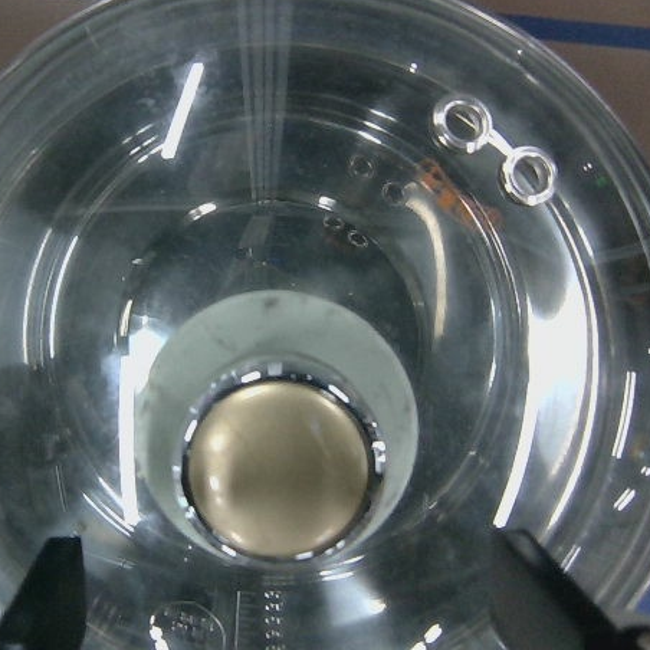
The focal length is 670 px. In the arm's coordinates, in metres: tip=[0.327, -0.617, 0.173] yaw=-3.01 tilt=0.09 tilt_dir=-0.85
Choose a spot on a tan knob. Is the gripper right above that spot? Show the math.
Tan knob: at (281, 470)
Going straight down, the gripper lands at: (282, 545)
Error right in the picture ≈ 0.000 m
Error up in the picture ≈ 0.025 m
Picture right, in the arm's axes = (cos(yaw), sin(yaw)) = (cos(-3.01), sin(-3.01)) = (-0.991, -0.131)
Picture up, in the arm's axes = (-sin(yaw), cos(yaw)) = (0.131, -0.991)
Move = error right * picture right + error up * picture up = 0.000 * (-0.991, -0.131) + 0.025 * (0.131, -0.991) = (0.003, -0.025) m
Goal = tip + move = (0.327, -0.617) + (0.003, -0.025) = (0.330, -0.642) m
Distance to move = sqrt(0.003^2 + (-0.025)^2) = 0.025 m
Lined up (within 0.02 m)? 0.025 >= 0.02, so no
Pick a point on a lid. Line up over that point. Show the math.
Lid: at (56, 246)
Going straight down, the gripper lands at: (282, 545)
Error right in the picture ≈ -0.082 m
Error up in the picture ≈ 0.078 m
Picture right, in the arm's axes = (cos(yaw), sin(yaw)) = (cos(-3.01), sin(-3.01)) = (-0.991, -0.131)
Picture up, in the arm's axes = (-sin(yaw), cos(yaw)) = (0.131, -0.991)
Move = error right * picture right + error up * picture up = -0.082 * (-0.991, -0.131) + 0.078 * (0.131, -0.991) = (0.091, -0.067) m
Goal = tip + move = (0.327, -0.617) + (0.091, -0.067) = (0.418, -0.684) m
Distance to move = sqrt(0.091^2 + (-0.067)^2) = 0.113 m
Lined up already (within 0.02 m)? 0.113 >= 0.02, so no
